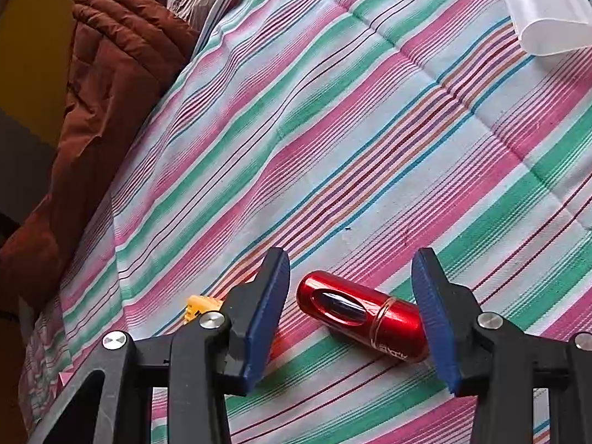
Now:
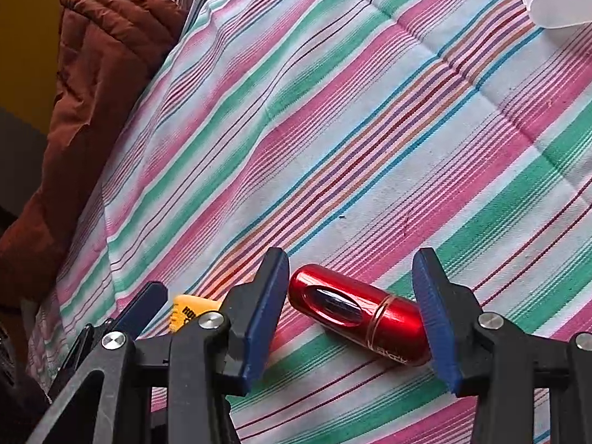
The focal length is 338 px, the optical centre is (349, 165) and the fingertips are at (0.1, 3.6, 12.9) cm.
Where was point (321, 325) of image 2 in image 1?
[327, 327]
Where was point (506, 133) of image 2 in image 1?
[498, 152]
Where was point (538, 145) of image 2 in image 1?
[527, 162]
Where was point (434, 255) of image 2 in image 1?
[434, 256]
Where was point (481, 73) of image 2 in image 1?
[476, 98]
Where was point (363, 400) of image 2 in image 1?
[365, 399]
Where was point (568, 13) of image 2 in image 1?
[556, 42]
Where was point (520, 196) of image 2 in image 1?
[510, 209]
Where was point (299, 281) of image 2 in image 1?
[307, 286]
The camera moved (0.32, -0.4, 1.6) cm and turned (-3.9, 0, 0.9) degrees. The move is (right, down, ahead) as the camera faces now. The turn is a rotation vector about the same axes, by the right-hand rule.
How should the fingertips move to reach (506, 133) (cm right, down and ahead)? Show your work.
Match in image 1: (498, 152)
Lens distortion: too large to triangulate
Depth by eye ≈ 14.3 cm
Right of the camera ≈ 7.2 cm
Down from the camera ≈ -1.5 cm
Offset = (right, down, depth) - fingertips = (7.2, -1.5, 14.3) - (0.1, 3.6, 12.9) = (7.1, -5.1, 1.4) cm
Is that point where the fingertips would close? no
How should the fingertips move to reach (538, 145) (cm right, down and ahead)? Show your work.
Match in image 1: (527, 162)
Lens distortion: too large to triangulate
Depth by eye ≈ 13.4 cm
Right of the camera ≈ 8.4 cm
Down from the camera ≈ -0.9 cm
Offset = (right, down, depth) - fingertips = (8.4, -0.9, 13.4) - (0.1, 3.6, 12.9) = (8.3, -4.5, 0.5) cm
Is that point where the fingertips would close? no
